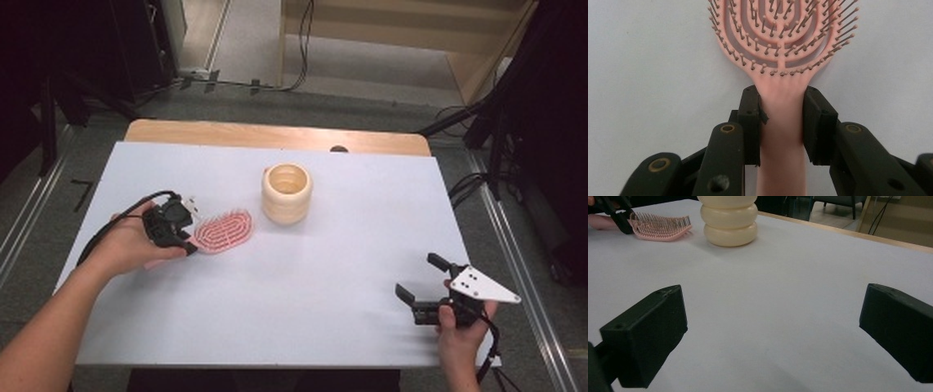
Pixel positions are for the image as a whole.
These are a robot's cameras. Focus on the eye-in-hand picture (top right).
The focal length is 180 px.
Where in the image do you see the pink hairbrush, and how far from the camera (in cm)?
[780, 43], 8.6 cm

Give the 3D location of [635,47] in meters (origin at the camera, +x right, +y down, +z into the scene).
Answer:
(-0.078, -0.032, 0.114)

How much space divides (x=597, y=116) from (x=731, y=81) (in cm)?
8.8

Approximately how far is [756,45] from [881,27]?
82 millimetres

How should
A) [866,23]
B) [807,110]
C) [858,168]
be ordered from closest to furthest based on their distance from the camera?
[858,168] → [807,110] → [866,23]

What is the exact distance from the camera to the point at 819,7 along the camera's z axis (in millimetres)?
86

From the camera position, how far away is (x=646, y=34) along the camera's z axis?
0.11 m

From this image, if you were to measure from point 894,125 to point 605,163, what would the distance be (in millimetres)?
184

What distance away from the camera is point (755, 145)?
78 mm

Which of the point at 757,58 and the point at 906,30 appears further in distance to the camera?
the point at 906,30

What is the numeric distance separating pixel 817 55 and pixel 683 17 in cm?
8.4

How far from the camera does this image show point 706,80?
0.11 m

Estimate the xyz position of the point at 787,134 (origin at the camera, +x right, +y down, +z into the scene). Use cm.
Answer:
(1.3, 1.7, 8.9)

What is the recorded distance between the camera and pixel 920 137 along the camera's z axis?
113mm

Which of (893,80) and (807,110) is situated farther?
(893,80)

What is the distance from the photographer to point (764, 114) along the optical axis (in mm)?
90

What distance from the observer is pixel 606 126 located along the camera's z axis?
0.12m

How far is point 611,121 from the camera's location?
115 mm
